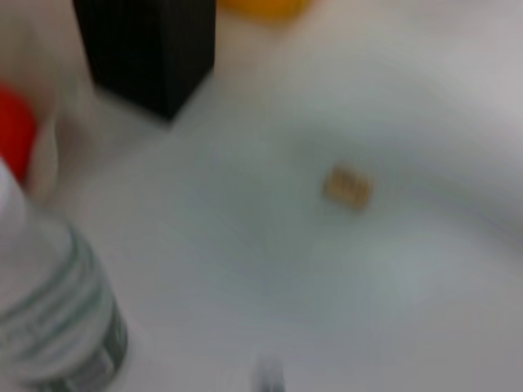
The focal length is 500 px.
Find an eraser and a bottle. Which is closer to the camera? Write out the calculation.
Eraser: pixel (348, 185), depth ≈ 36.1 cm
Bottle: pixel (48, 309), depth ≈ 19.8 cm
Depths: 19.8 < 36.1
Closer to the camera: bottle
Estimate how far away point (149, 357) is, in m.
0.29
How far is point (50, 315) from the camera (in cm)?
20.0
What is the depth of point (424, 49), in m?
0.44
